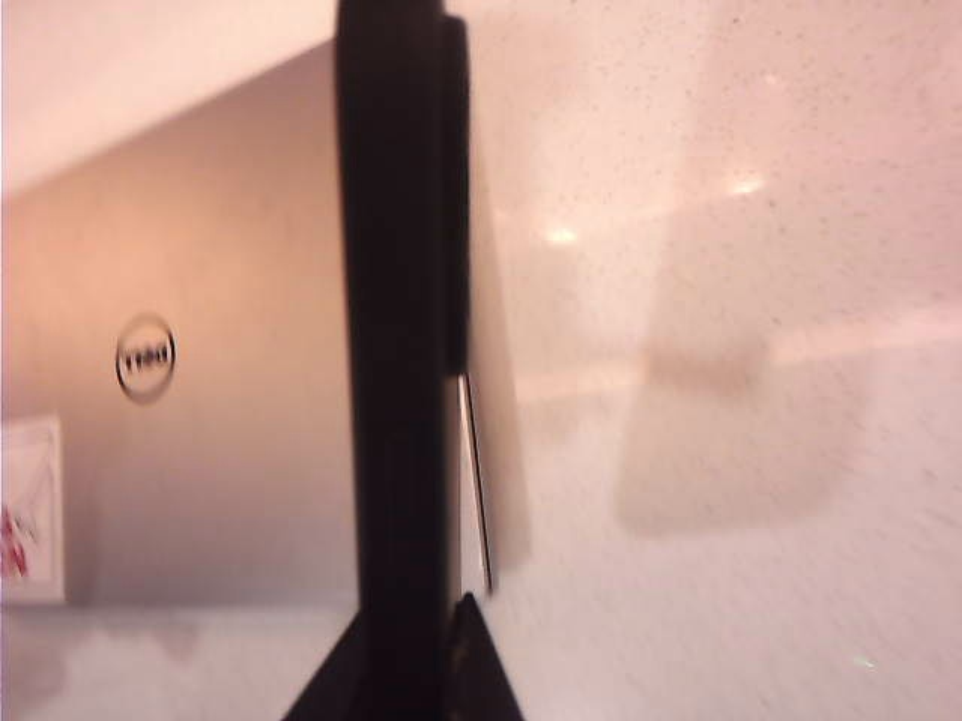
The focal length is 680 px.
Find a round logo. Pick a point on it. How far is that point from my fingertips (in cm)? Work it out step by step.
Where the fingertips would meet: at (425, 624), depth: about 9.6 cm
Round logo: at (145, 344), depth: about 31.1 cm
Forward = object depth - fingertip depth = 31.1 - 9.6 = 21.5 cm
Right of the fingertips: about -14.7 cm
Down from the fingertips: about -4.3 cm
Straight-line distance = sqrt(forward^2 + right^2 + down^2) = sqrt(21.5^2 + (-14.7)^2 + (-4.3)^2) = 26.4 cm
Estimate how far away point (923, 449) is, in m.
0.19
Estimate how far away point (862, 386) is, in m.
0.20
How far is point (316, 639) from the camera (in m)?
0.28
